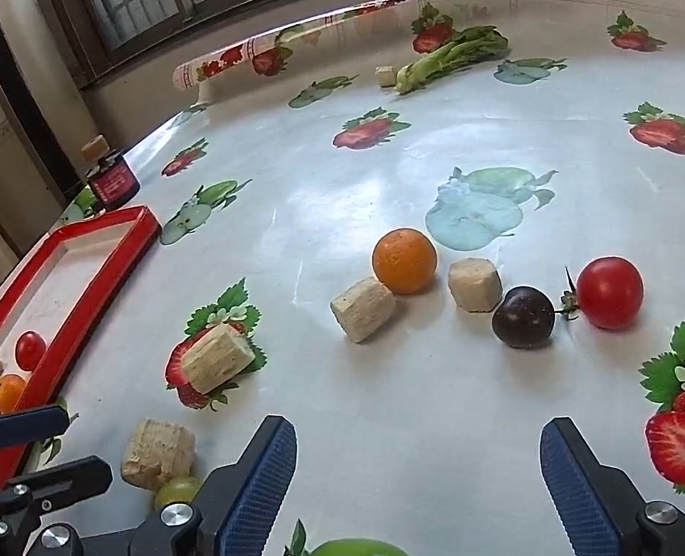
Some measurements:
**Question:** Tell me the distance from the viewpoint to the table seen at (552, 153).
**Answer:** 0.30 meters

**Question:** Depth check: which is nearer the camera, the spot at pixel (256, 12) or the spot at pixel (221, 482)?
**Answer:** the spot at pixel (221, 482)

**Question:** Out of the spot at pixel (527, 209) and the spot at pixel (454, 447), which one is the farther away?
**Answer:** the spot at pixel (527, 209)

